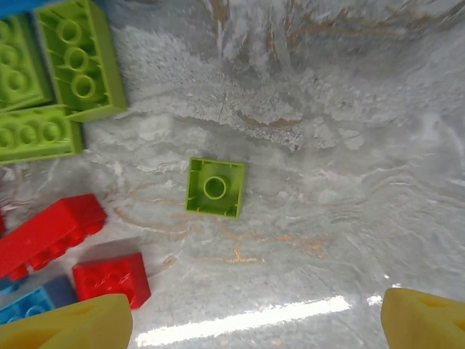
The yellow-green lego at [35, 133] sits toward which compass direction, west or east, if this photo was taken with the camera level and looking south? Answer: east
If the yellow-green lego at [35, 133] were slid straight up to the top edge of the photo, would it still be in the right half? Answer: no
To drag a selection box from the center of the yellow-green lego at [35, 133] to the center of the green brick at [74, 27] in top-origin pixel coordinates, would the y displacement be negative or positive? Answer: negative
